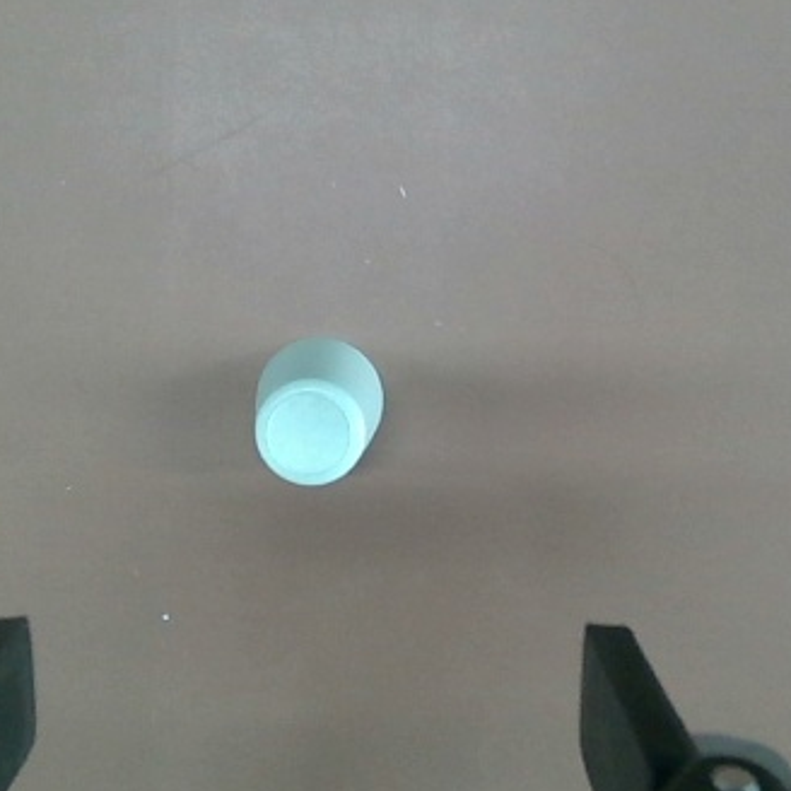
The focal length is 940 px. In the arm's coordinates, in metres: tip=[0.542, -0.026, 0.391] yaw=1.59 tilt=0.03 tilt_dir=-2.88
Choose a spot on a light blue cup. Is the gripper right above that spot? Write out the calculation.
Light blue cup: at (317, 394)
Going straight down, the gripper lands at: (360, 353)
Error right in the image ≈ -0.021 m
Error up in the image ≈ -0.011 m
Image right, in the arm's axes = (cos(yaw), sin(yaw)) = (cos(1.59), sin(1.59)) = (-0.019, 1.000)
Image up, in the arm's axes = (-sin(yaw), cos(yaw)) = (-1.000, -0.019)
Move = error right × image right + error up × image up = -0.021 × (-0.019, 1.000) + (-0.011) × (-1.000, -0.019) = (0.011, -0.021) m
Goal = tip + move = (0.542, -0.026) + (0.011, -0.021) = (0.553, -0.047) m
Distance to move = √(0.011² + (-0.021)²) = 0.024 m
Lined up (within 0.02 m)? 0.024 ≥ 0.02, so no
